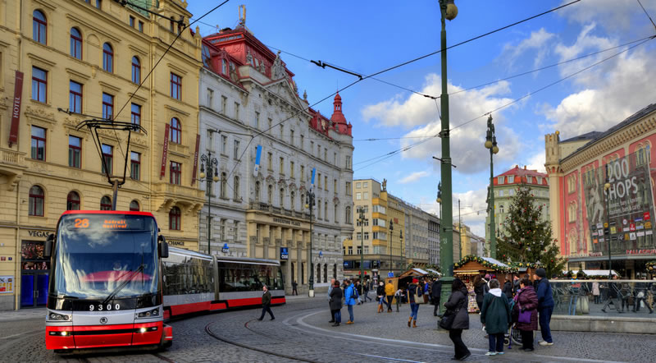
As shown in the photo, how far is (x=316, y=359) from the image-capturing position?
12039mm

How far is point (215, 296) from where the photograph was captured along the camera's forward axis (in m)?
30.0

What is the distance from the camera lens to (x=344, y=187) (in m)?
79.0

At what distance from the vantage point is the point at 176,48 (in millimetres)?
44000

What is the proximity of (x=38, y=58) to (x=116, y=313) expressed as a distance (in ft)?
82.7

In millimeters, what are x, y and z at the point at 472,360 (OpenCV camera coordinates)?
(2673, 3309, 11773)

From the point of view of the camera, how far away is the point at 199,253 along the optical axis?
27.6 meters

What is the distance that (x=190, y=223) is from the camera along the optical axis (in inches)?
1769

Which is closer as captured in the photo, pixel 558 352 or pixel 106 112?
pixel 558 352

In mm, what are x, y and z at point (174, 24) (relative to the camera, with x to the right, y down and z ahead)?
(-10664, -10892, 44219)

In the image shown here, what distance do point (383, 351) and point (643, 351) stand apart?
17.0 feet

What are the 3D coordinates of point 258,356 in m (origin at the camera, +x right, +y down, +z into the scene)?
(-1.36, 3.42, 12.52)

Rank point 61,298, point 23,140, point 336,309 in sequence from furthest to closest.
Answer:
point 23,140 > point 336,309 > point 61,298

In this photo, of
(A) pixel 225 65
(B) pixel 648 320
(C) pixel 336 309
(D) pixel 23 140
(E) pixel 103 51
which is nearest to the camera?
(B) pixel 648 320

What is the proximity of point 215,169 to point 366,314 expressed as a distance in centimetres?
2109

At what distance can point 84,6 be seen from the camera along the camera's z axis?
3578 centimetres

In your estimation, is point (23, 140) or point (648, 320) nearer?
point (648, 320)

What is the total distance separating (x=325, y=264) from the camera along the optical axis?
71938 mm

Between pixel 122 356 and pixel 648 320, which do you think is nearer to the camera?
pixel 122 356

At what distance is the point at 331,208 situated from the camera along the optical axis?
246ft

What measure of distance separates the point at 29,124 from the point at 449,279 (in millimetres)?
24929

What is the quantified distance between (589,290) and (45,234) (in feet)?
88.2

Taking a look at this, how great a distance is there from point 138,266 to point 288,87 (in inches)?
1991
